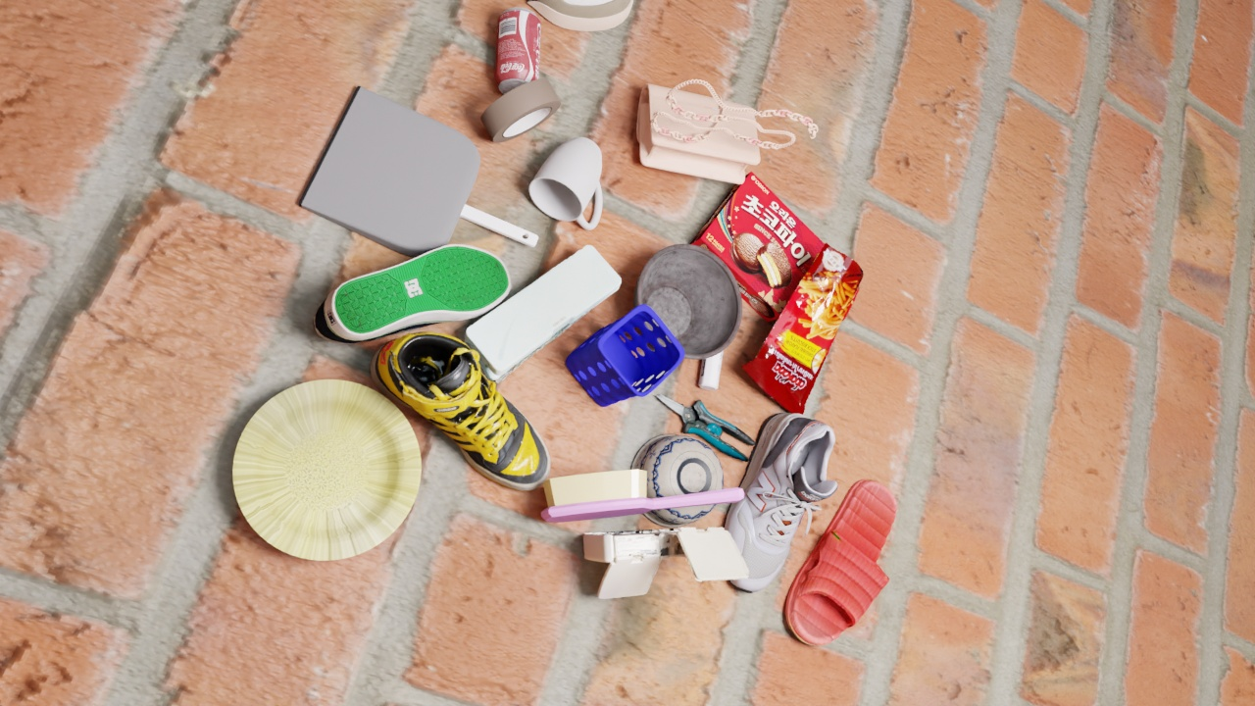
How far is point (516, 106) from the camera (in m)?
1.059
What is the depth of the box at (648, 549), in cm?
99.6
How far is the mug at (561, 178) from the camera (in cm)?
111.1
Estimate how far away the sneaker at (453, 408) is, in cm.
97.2
